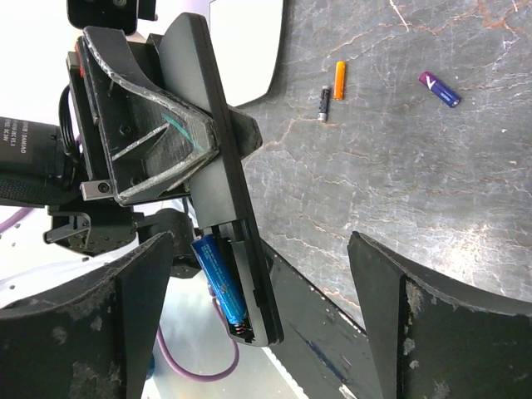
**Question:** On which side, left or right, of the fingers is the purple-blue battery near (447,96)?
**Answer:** Right

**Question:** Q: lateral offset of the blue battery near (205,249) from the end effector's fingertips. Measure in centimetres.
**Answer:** Left: 2.5 centimetres

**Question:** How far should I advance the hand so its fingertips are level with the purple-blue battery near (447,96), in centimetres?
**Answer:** Approx. 16.0 centimetres

